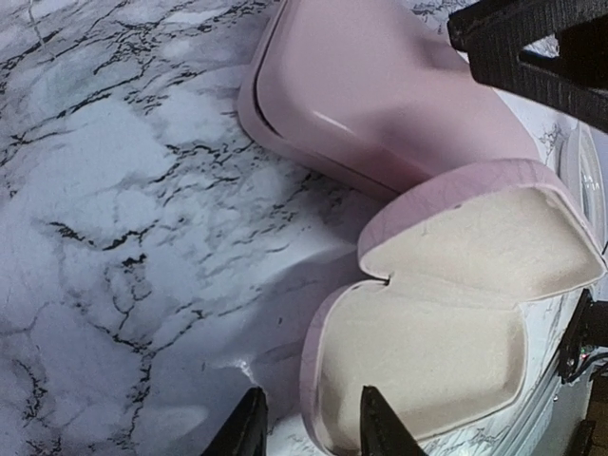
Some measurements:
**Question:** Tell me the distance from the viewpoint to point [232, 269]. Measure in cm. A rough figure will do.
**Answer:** Close to 9 cm.

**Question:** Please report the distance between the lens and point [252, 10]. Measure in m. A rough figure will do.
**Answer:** I'd estimate 0.10 m.

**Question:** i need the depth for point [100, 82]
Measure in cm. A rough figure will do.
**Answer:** Around 7 cm.

